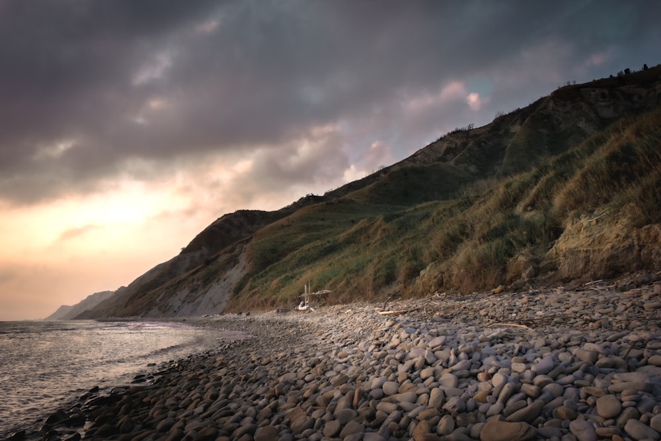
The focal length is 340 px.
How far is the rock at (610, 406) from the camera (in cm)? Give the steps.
Edge pixels: (595, 406), (622, 406)
Physical span ≈ 19.8 cm
Span in pixels = 622 - 595 = 27 px
Depth = focal length · physical span / span in pixels = 340 · 19.8 / 27 = 249.3 cm
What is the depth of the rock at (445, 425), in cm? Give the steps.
Edge pixels: (445, 414), (445, 435)
Physical span ≈ 17.4 cm
Span in pixels = 435 - 414 = 21 px
Depth = focal length · physical span / span in pixels = 340 · 17.4 / 21 = 281.7 cm
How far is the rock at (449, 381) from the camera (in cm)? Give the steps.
Edge pixels: (438, 380), (458, 380)
Physical span ≈ 21.1 cm
Span in pixels = 458 - 438 = 20 px
Depth = focal length · physical span / span in pixels = 340 · 21.1 / 20 = 358.7 cm
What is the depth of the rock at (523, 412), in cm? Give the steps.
Edge pixels: (507, 421), (543, 401)
Physical span ≈ 33.3 cm
Span in pixels = √((543 - 507)² + (421 - 401)²) = 41 px
Depth = focal length · physical span / span in pixels = 340 · 33.3 / 41 = 276.1 cm
